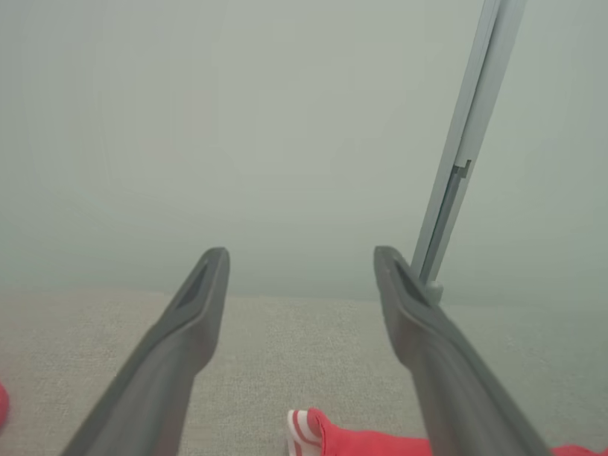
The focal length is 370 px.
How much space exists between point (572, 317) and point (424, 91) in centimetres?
40.7

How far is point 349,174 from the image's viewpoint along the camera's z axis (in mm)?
652

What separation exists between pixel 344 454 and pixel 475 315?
301 millimetres

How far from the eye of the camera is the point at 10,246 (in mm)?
611

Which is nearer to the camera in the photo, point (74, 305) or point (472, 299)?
point (74, 305)

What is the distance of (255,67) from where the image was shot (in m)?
0.562

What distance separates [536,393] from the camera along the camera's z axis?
1.026 feet

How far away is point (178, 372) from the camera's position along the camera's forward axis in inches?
2.80

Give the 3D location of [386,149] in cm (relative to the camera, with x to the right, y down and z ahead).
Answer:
(14.5, -13.8, 64.4)

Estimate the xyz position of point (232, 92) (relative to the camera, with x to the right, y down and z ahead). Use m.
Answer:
(-0.111, -0.211, 0.571)

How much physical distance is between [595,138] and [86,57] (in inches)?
35.02

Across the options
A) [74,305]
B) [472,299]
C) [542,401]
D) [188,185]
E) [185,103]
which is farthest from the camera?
[472,299]

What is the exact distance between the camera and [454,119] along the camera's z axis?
64.1 cm

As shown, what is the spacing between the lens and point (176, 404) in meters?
0.068

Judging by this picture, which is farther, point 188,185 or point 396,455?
point 188,185

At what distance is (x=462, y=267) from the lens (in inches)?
30.62

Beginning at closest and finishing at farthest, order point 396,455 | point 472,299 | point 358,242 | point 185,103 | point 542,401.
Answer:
point 396,455, point 542,401, point 185,103, point 358,242, point 472,299

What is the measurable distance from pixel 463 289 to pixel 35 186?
0.840 meters

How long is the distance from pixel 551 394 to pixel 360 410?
18.2 centimetres

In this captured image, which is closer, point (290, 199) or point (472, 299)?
point (290, 199)

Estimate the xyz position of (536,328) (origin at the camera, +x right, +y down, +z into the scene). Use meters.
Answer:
(0.276, 0.120, 0.424)

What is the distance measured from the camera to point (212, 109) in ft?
1.891

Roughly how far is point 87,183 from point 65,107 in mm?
119
